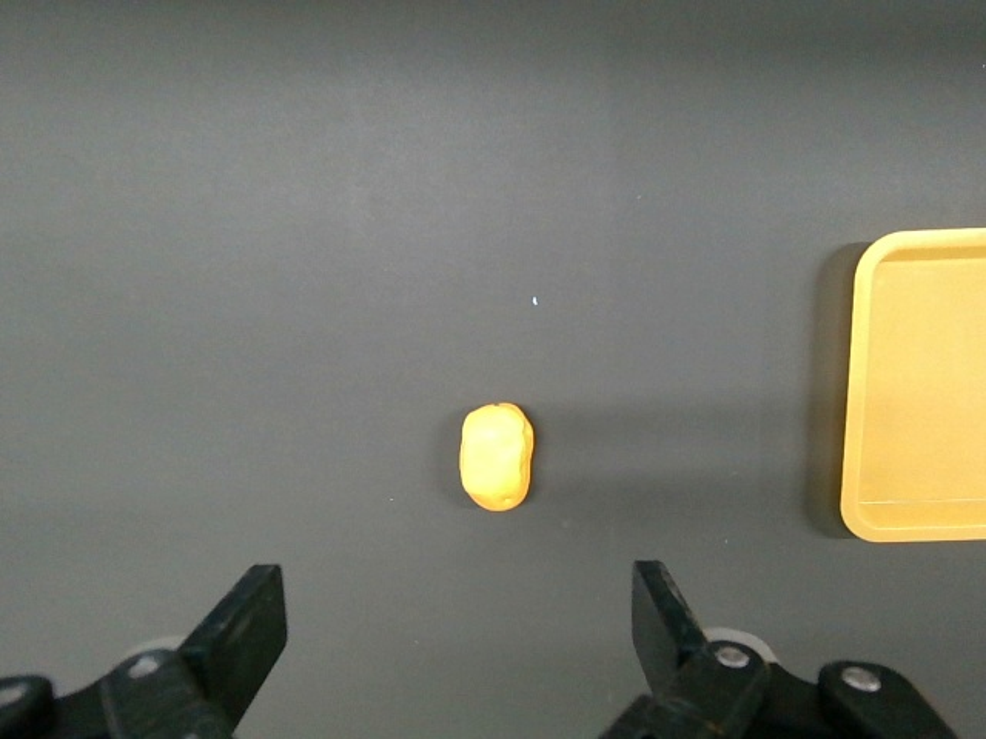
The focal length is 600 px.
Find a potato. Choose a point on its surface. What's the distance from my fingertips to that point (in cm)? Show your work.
Where the fingertips would meet: at (460, 601), depth ~ 16.4 cm
Potato: at (496, 454), depth ~ 47.6 cm
Ahead = object depth - fingertip depth = 47.6 - 16.4 = 31.2 cm
Right of the fingertips ~ 1.0 cm
Down from the fingertips ~ 0.0 cm
Total distance = sqrt(ahead**2 + right**2 + down**2) = sqrt(31.2**2 + 1.0**2 + 0.0**2) = 31.2 cm
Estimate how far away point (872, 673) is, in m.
0.096
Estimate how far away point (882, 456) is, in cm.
52.2
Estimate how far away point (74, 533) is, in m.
0.556
